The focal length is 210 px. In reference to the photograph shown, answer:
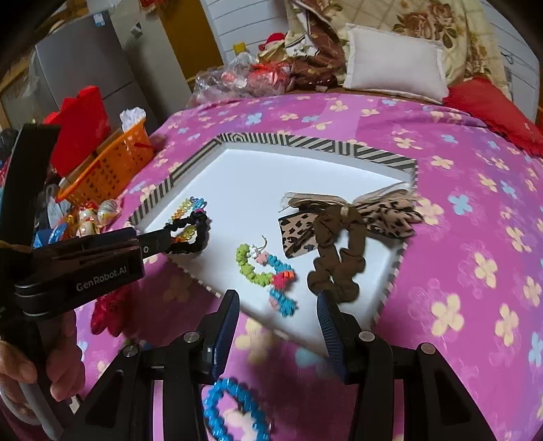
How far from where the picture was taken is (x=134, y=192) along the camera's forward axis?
407 mm

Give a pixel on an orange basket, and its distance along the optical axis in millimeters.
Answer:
[110, 169], 409 millimeters

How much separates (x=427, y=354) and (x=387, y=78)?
2.705 feet

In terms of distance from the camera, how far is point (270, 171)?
30.1 centimetres

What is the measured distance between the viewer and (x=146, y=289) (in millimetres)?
219

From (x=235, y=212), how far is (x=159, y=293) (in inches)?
5.33

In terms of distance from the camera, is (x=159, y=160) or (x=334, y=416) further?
(x=159, y=160)

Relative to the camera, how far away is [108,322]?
0.567 feet

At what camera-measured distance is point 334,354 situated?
0.240 ft

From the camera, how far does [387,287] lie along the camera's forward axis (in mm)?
125

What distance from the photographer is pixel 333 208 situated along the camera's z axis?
185mm

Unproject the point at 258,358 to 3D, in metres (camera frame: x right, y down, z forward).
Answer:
(-0.011, 0.109, 0.143)

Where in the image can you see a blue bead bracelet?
(231, 411)

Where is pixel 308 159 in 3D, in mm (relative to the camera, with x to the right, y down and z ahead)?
(52, -89, 297)

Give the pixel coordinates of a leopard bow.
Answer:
(338, 238)

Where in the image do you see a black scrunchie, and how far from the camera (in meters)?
(200, 232), 0.239 meters

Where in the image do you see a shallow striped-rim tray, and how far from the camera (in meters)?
[190, 162], 0.335 meters

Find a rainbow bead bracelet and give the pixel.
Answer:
(183,211)

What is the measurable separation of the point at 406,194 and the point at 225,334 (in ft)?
0.561

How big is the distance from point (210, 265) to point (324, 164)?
19.7cm

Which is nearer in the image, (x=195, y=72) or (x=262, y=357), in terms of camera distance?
(x=262, y=357)

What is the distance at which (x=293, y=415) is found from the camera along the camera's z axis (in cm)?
10.5

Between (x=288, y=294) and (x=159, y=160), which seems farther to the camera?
(x=159, y=160)
